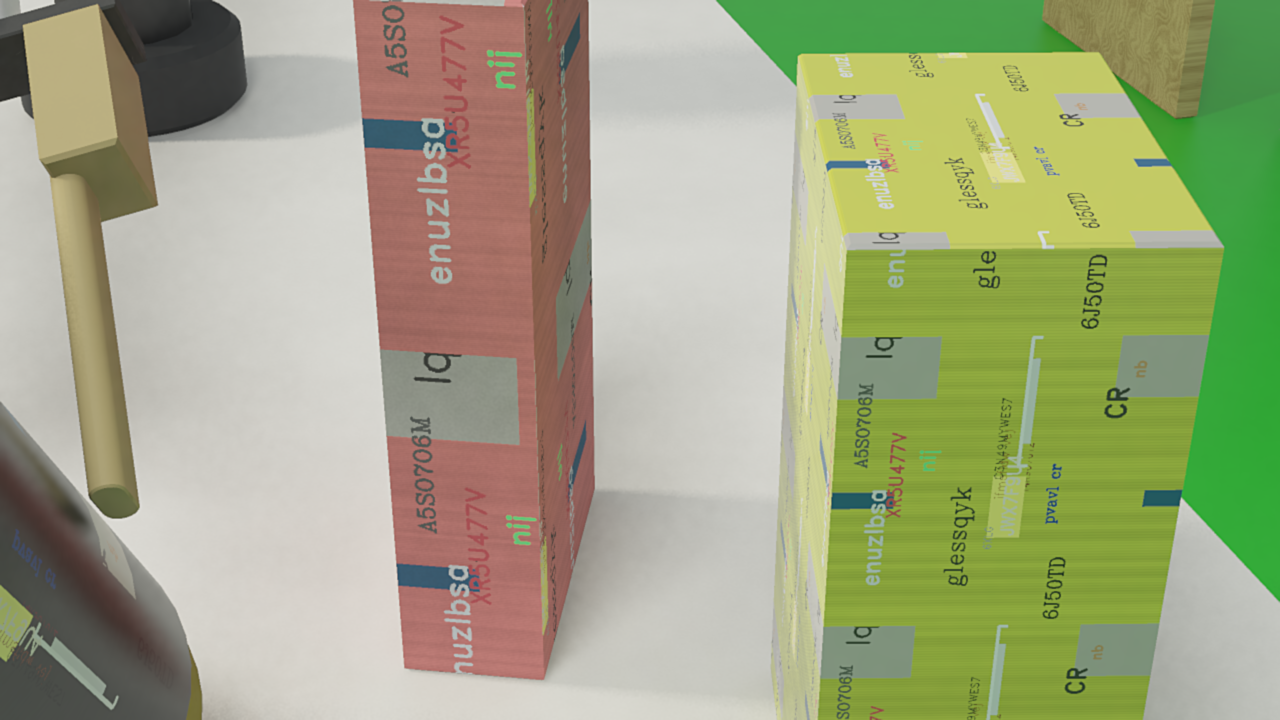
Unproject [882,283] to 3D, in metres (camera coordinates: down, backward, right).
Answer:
(-0.014, -0.335, 0.043)

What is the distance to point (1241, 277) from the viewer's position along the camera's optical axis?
2.124 metres

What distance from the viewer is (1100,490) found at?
1.173ft

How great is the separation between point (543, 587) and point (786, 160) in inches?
13.60

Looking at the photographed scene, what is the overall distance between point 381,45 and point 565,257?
0.301ft

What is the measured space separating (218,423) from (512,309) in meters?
0.199

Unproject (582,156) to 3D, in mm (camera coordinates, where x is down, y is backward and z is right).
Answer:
(-54, -502, -15)

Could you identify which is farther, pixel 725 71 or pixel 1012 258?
pixel 725 71

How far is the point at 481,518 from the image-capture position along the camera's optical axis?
47.1 cm

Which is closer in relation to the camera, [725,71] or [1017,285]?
[1017,285]

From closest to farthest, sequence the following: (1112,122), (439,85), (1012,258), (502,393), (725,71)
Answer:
(1012,258) < (1112,122) < (439,85) < (502,393) < (725,71)

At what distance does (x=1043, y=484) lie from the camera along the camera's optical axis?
0.357 m

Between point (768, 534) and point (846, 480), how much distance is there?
19.9 centimetres

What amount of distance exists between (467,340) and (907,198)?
135mm

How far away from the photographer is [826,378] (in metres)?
0.364

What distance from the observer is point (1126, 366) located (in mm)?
344

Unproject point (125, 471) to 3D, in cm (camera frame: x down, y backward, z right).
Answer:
(2.3, -38.3, -10.4)

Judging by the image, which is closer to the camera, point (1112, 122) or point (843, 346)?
point (843, 346)

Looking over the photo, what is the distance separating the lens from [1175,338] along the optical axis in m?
0.341

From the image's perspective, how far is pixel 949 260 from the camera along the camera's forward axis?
333 mm

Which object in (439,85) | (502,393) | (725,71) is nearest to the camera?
(439,85)

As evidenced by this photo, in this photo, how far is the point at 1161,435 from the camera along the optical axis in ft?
1.154

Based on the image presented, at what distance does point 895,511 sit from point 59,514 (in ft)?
0.518
